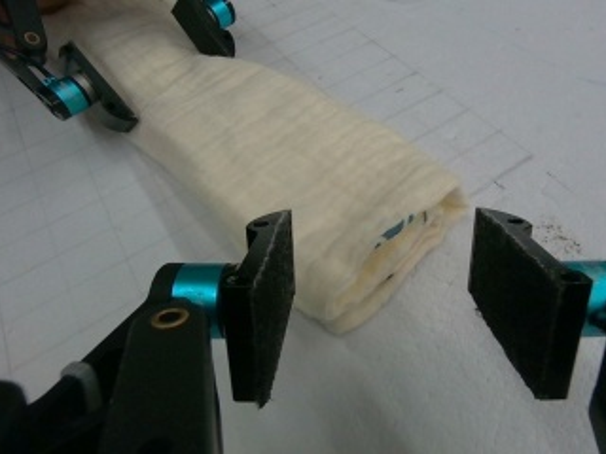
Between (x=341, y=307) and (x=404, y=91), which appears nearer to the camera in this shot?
(x=341, y=307)

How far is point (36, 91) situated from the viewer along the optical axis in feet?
0.62

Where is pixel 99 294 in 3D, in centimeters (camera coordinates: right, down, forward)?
(-7.6, 2.5, 16.2)

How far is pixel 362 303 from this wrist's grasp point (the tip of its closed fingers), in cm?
3.5

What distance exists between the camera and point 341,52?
0.23 m

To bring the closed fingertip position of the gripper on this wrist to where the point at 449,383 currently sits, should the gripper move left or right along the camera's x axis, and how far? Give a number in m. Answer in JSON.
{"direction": "right", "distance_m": 0.026}

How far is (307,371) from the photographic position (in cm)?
13.3

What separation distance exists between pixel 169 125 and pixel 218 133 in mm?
26

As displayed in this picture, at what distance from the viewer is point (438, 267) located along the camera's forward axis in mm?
146

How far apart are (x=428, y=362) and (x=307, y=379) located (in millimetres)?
39

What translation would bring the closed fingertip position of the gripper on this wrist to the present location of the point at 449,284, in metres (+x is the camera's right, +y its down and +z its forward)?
(0.033, 0.014, 0.031)

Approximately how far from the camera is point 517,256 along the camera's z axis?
0.08m

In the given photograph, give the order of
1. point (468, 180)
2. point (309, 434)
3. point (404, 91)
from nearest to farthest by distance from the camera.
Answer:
point (309, 434) < point (468, 180) < point (404, 91)

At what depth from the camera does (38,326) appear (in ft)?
0.52

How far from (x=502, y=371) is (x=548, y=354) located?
0.203ft

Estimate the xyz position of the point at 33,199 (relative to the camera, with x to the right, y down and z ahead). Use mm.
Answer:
(-122, -12, 198)

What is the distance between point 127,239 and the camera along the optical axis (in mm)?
176

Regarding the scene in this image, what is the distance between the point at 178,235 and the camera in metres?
0.17

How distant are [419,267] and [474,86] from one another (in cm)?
11.1

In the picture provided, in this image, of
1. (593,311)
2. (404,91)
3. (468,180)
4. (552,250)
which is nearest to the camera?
(593,311)

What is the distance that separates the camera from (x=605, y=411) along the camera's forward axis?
0.06 m

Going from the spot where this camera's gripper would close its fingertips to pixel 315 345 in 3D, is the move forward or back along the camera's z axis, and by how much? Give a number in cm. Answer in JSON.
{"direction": "forward", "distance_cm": 2.6}

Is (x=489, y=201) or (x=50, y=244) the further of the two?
(x=50, y=244)

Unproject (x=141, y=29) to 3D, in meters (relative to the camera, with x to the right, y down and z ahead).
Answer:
(-0.091, -0.112, 0.241)

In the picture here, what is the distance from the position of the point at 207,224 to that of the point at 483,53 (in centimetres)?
17.1

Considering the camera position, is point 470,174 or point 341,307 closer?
point 341,307

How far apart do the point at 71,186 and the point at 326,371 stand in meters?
0.15
